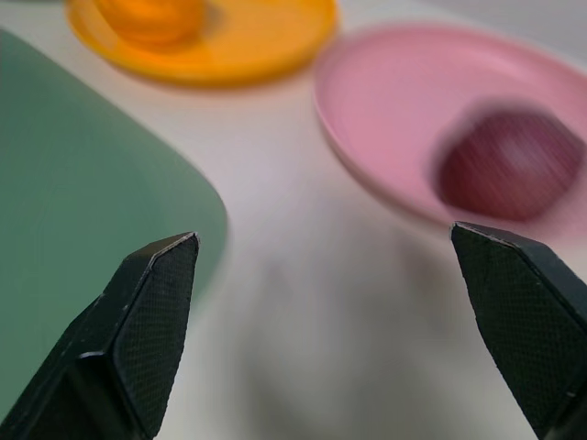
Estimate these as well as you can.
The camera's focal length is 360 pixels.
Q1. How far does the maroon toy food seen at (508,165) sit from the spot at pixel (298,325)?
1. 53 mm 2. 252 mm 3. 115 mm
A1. 3

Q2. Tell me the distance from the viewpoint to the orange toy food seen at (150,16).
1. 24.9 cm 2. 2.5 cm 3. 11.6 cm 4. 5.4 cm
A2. 1

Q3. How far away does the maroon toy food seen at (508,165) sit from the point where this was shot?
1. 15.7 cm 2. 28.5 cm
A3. 1

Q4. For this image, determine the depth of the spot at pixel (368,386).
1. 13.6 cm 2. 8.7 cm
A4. 1

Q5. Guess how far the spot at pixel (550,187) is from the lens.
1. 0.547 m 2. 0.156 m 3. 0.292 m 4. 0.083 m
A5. 2

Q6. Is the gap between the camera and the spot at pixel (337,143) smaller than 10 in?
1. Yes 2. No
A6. 1

